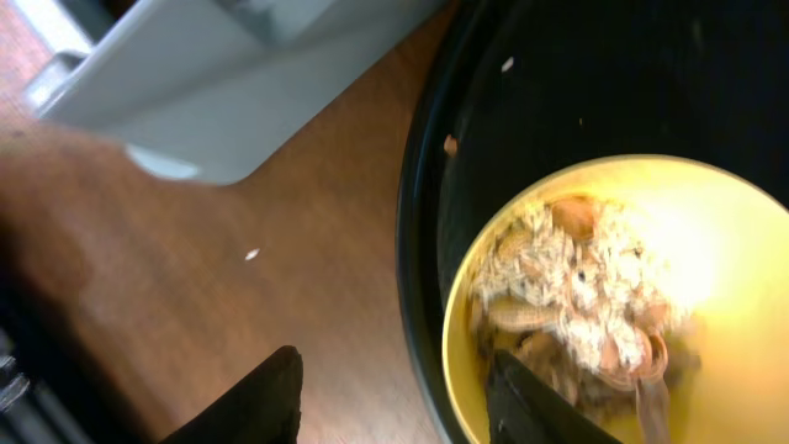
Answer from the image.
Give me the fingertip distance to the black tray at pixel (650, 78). About 15.8cm
